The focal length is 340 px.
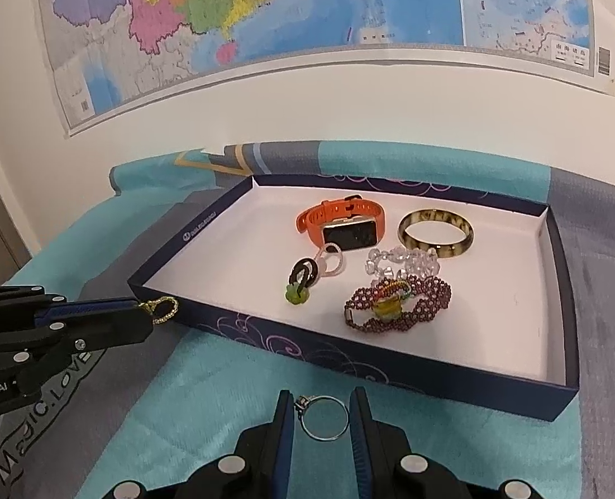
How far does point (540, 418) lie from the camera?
0.413 feet

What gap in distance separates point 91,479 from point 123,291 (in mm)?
179

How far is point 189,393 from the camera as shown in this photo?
18.2 cm

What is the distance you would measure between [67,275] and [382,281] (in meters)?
0.359

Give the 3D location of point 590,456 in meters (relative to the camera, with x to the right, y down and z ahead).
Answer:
(0.141, 0.093, 0.101)

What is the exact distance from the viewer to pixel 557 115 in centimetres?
25.6

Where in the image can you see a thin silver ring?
(326, 417)

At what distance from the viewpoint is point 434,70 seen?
298mm

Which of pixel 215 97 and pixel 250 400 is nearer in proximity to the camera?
pixel 250 400

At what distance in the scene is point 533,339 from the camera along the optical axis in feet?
0.555

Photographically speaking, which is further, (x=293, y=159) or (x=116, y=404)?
(x=293, y=159)

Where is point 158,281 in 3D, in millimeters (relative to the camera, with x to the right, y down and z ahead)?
(-122, 22, 261)

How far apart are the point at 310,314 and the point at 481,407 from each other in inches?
4.72

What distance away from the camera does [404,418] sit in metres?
0.147

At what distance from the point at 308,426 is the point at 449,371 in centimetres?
7.4

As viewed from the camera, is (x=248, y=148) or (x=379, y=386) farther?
(x=248, y=148)

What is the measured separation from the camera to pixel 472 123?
1.014 ft

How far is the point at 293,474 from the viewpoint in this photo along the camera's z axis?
0.133m
